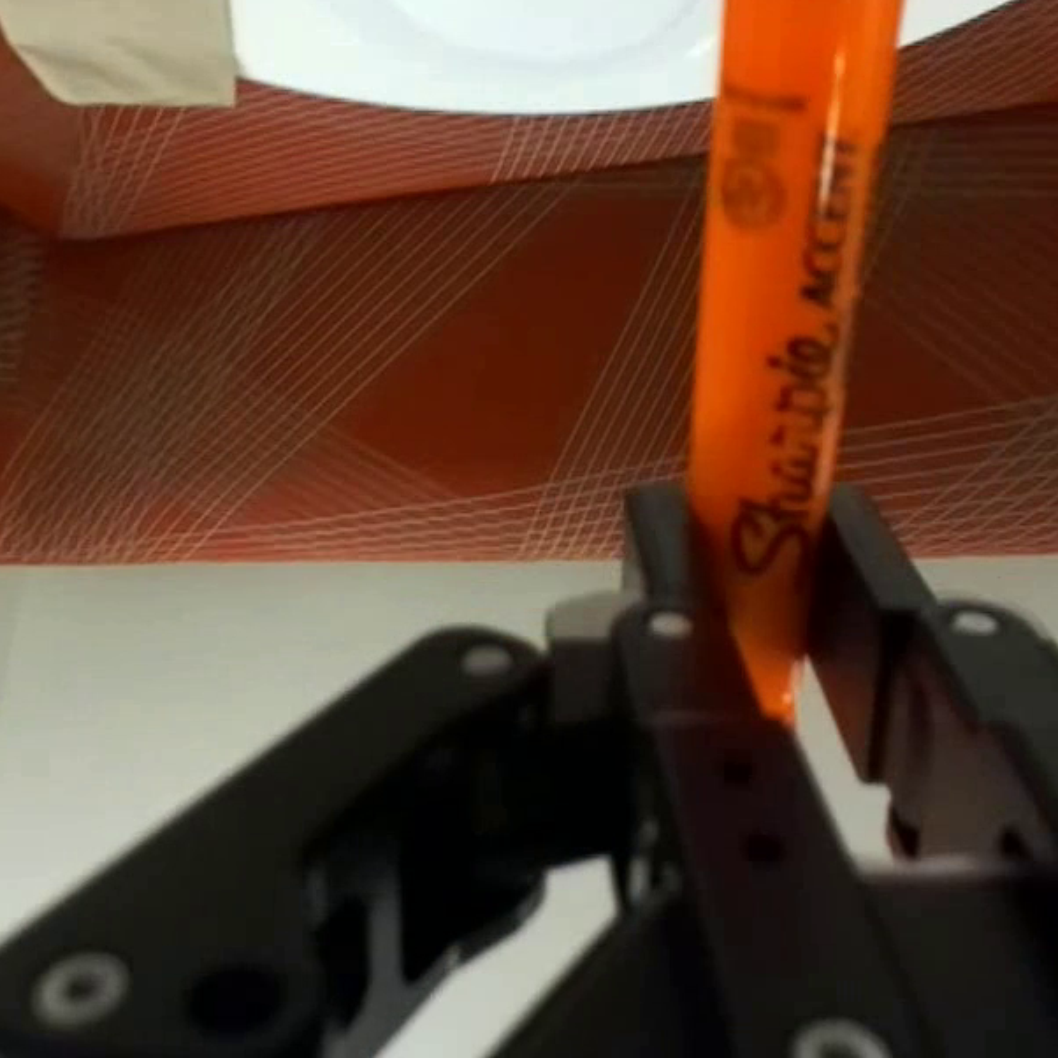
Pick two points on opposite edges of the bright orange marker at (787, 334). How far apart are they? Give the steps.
Actual span ~ 1.7 cm
Endpoints: (700, 326), (849, 341)
Span in pixels = sqrt((849 - 700)**2 + (341 - 326)**2) = 150 px
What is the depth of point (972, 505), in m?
1.064
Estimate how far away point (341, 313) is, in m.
1.368
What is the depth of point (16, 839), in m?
1.598
